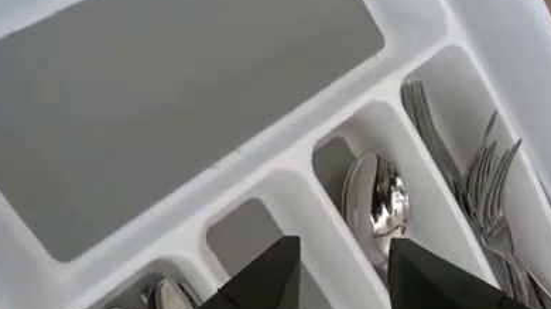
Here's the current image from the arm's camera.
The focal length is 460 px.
Prompt: Please determine whether the surface at (86, 305) is closer to the camera than the tray at (498, 7). Return JSON.
Response: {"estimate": true}

Prompt: the depth at the surface at (19, 20)? (Unit: m) No need to be exact. Return JSON.
Response: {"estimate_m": 0.20}

Prompt: I'd like to know which is nearer the camera: the surface at (194, 133) or the surface at (507, 212). Return JSON.
Response: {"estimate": "surface at (194, 133)"}

Prompt: Of the two, the surface at (211, 292) and the surface at (468, 261), which one is farther back? Return JSON.
Response: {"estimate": "surface at (468, 261)"}

Prompt: Depth estimate for the surface at (522, 30), please. (Unit: m) No need to be exact. Return JSON.
Response: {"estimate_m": 0.27}

